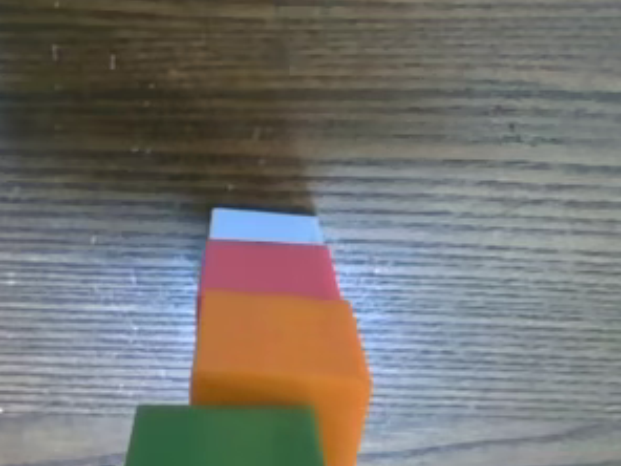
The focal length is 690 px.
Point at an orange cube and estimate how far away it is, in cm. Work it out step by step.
Location: (280, 357)
Opposite edges: (194, 370), (370, 391)
Size in the image = √((370 − 194)² + (391 − 370)²) = 177 px
Real size ≈ 2.7 cm
Distance from the camera = focal length × real size / size in the image = 690 × 2.7 / 177 = 10.5 cm
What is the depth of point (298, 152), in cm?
16.1
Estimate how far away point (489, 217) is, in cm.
16.6
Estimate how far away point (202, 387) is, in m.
0.107
